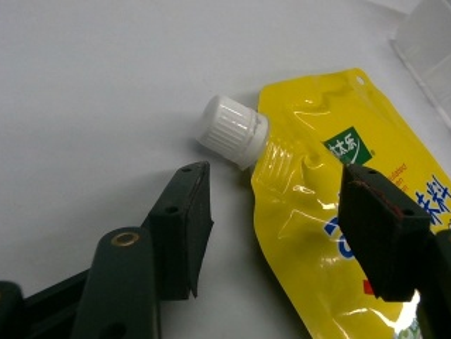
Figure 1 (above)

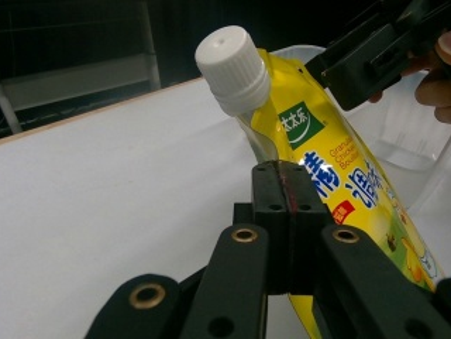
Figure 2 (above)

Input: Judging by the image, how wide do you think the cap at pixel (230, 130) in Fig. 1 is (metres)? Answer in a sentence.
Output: Width-wise, the cap at pixel (230, 130) in Fig. 1 comes in at 0.027 meters.
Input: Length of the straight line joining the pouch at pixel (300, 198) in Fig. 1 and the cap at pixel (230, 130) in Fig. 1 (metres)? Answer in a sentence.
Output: As the crow flies, the pouch at pixel (300, 198) in Fig. 1 to the cap at pixel (230, 130) in Fig. 1 is 0.037 meters.
